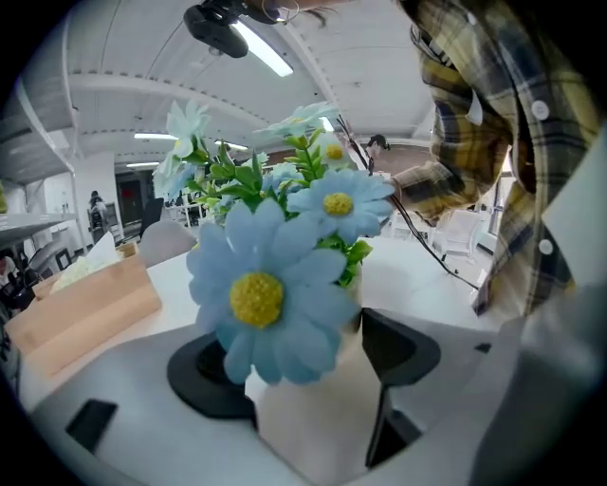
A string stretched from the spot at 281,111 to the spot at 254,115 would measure 0.66m.
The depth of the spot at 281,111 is 2.65m.
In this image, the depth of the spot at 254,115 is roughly 2.70m.
